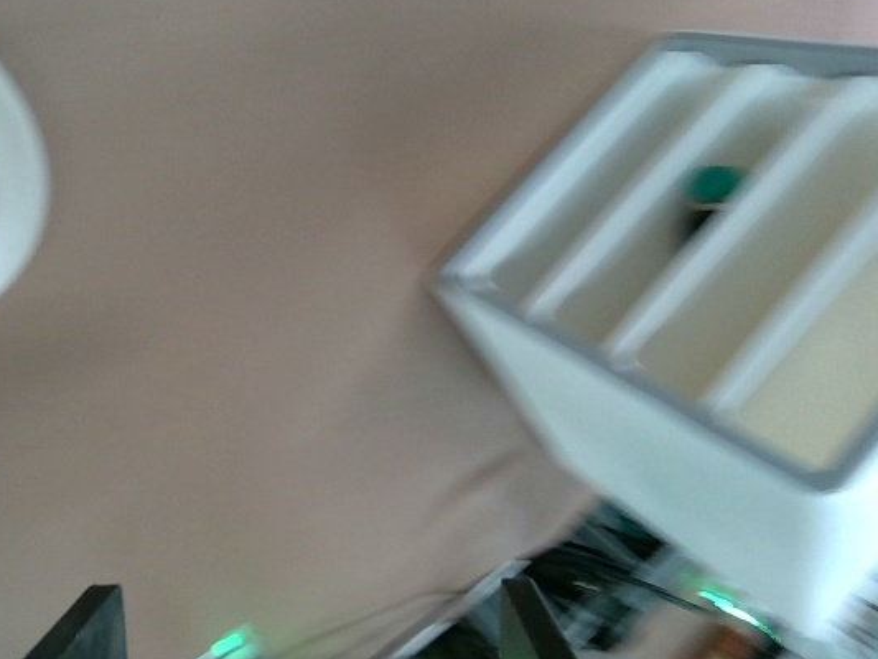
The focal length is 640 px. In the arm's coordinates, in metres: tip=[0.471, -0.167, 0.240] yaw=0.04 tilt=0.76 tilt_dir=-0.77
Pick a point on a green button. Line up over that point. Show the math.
Green button: pixel (715, 186)
Where the gripper would land: (74, 252)
Error right in the picture: about 0.415 m
Error up in the picture: about -0.022 m, after correcting for the viewing angle (in raw pixels, the point is above the landing spot)
Picture right, in the arm's axes = (cos(yaw), sin(yaw)) = (cos(0.04), sin(0.04)) = (0.999, 0.040)
Picture up, in the arm's axes = (-sin(yaw), cos(yaw)) = (-0.040, 0.999)
Move = error right * picture right + error up * picture up = 0.415 * (0.999, 0.040) + (-0.022) * (-0.040, 0.999) = (0.415, -0.005) m
Target = tip + move = (0.471, -0.167) + (0.415, -0.005) = (0.886, -0.172) m
Distance to move = sqrt(0.415^2 + (-0.005)^2) = 0.415 m
Lined up before the move (within 0.02 m)? 0.415 >= 0.02, so no
